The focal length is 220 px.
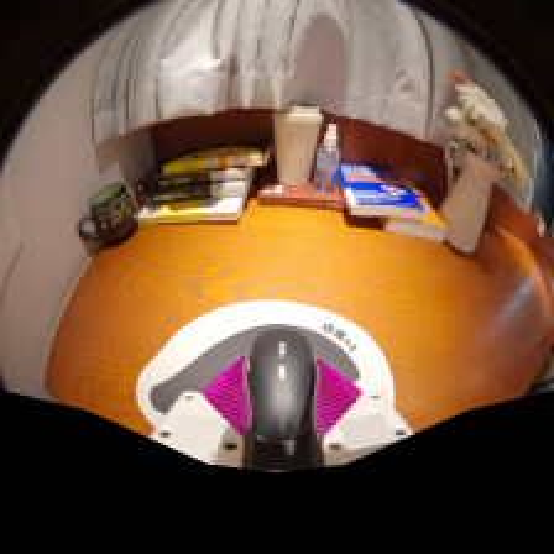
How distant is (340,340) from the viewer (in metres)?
0.22

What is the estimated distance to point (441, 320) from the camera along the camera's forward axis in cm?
23.0

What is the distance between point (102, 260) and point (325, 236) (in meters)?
0.41

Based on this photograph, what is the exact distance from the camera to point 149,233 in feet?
1.14

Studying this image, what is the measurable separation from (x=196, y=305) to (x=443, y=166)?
67.3cm

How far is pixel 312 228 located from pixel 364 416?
308 millimetres

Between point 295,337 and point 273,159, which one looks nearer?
point 295,337

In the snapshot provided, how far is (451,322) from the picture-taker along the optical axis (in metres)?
0.23

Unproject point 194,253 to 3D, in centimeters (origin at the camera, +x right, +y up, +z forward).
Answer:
(-12.6, 3.4, 30.9)

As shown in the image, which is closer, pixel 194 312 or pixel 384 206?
pixel 194 312

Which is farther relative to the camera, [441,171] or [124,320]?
[441,171]

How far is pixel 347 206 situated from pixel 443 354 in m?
0.29

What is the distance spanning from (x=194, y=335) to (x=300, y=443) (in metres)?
0.16

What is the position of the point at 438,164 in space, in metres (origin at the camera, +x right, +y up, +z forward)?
(0.443, 0.306, 0.399)

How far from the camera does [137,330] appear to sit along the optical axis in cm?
22.0

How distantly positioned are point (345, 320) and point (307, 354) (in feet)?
0.36

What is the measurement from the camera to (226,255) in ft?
1.00

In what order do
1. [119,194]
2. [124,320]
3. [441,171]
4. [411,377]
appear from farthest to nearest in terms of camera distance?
1. [441,171]
2. [119,194]
3. [124,320]
4. [411,377]

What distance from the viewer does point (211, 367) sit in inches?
7.76

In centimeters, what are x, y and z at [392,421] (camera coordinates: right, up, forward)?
(5.0, -6.3, 6.7)

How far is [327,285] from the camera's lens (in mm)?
271

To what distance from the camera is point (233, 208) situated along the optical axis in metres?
0.34

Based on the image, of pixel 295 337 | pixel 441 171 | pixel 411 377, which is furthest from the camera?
pixel 441 171
